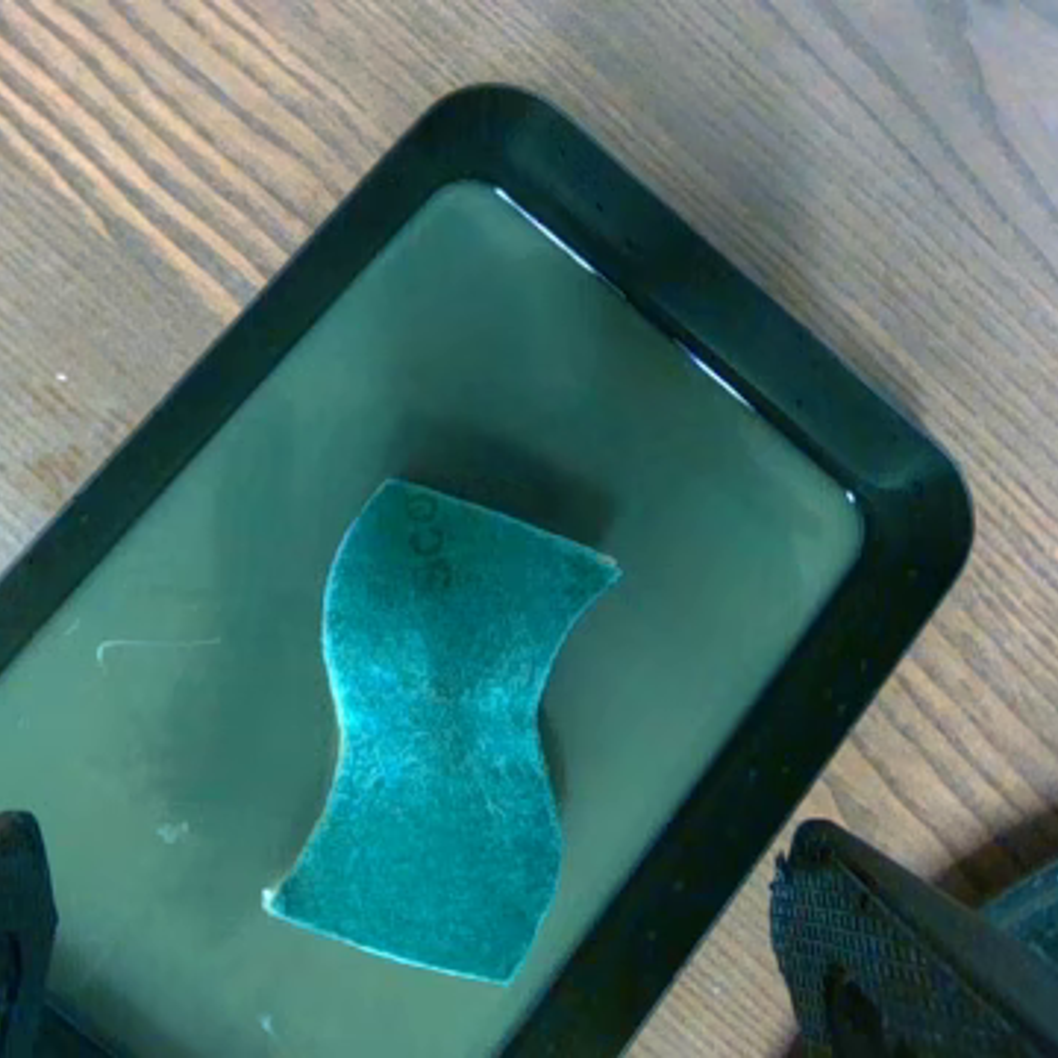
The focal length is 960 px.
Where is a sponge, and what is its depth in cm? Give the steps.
Location: (439, 733)
Edge pixels: (396, 958), (488, 509)
Size in the image = √((488 − 396)² + (958 − 509)²) = 458 px
Physical size ≈ 11.4 cm
Depth = focal length × physical size / size in the image = 960 × 11.4 / 458 = 23.9 cm
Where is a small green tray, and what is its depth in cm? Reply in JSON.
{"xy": [912, 483], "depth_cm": 27.2}
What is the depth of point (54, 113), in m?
0.27
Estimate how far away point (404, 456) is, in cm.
27.6
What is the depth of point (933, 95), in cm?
31.4
